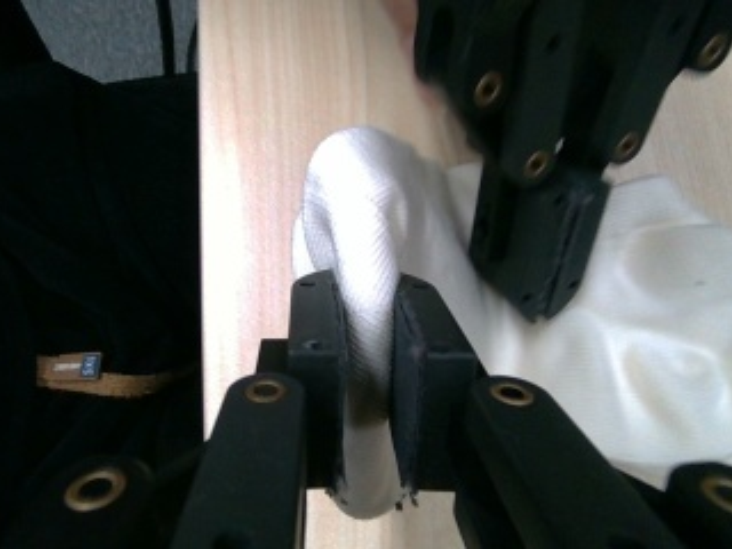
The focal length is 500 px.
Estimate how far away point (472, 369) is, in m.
0.07
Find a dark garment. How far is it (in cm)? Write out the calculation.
Location: (12, 218)
Edge pixels: (13, 72), (13, 513)
Size in the image = 513 - 72 = 441 px
Actual size ≈ 23.4 cm
Distance = focal length · actual size / size in the image = 500 · 23.4 / 441 = 26.5 cm
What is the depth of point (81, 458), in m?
0.23
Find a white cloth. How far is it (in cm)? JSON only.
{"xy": [655, 360], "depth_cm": 10.1}
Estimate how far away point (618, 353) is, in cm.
10.6
